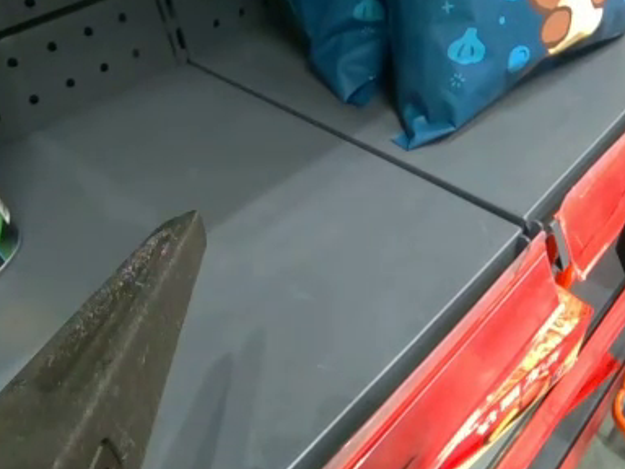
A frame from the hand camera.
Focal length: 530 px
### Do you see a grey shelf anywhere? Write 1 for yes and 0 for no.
1

